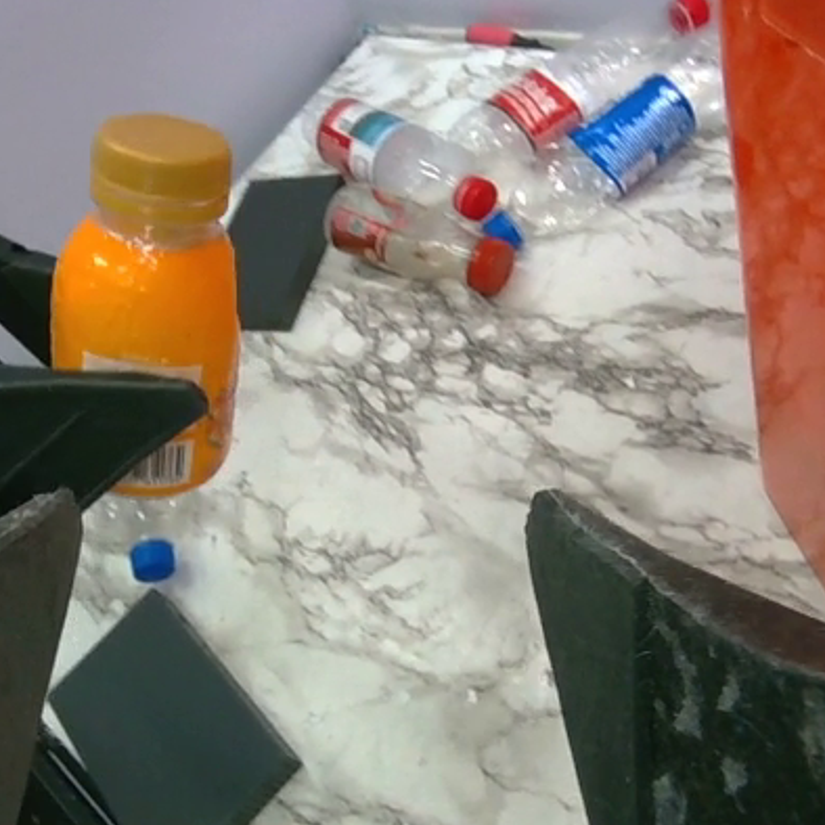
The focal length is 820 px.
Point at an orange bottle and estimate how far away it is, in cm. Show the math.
Position in the image: (145, 273)
Edge pixels: (53, 305), (235, 305)
Span in the image = 235 − 53 = 182 px
Actual span ≈ 5.5 cm
Depth = focal length × actual span ÷ span in the image = 820 × 5.5 ÷ 182 = 24.8 cm
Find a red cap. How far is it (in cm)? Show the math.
Position in the image: (495, 254)
Edge pixels: (482, 293), (500, 239)
Span in the image = √((500 − 482)² + (293 − 239)²) = 57 px
Actual span ≈ 4.0 cm
Depth = focal length × actual span ÷ span in the image = 820 × 4.0 ÷ 57 = 57.5 cm
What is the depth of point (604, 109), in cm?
63.9
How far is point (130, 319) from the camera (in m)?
0.238
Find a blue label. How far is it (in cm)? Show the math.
Position in the image: (648, 126)
Edge pixels: (597, 165), (681, 94)
Span in the image = √((681 − 597)² + (165 − 94)²) = 110 px
Actual span ≈ 7.6 cm
Depth = focal length × actual span ÷ span in the image = 820 × 7.6 ÷ 110 = 56.7 cm
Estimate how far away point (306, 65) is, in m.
0.906
